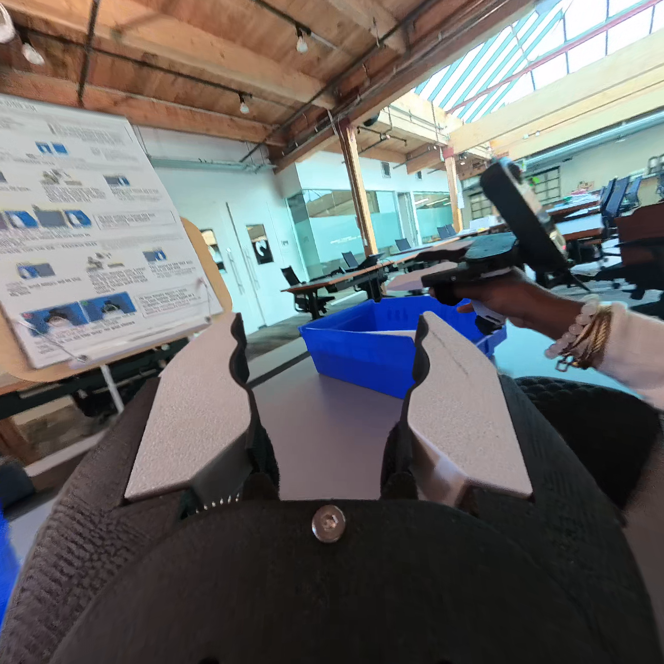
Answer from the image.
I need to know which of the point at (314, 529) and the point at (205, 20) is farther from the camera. point at (205, 20)
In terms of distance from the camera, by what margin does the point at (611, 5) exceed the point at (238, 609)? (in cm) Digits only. 363
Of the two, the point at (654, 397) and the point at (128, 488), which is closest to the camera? point at (128, 488)
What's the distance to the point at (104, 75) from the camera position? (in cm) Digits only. 310
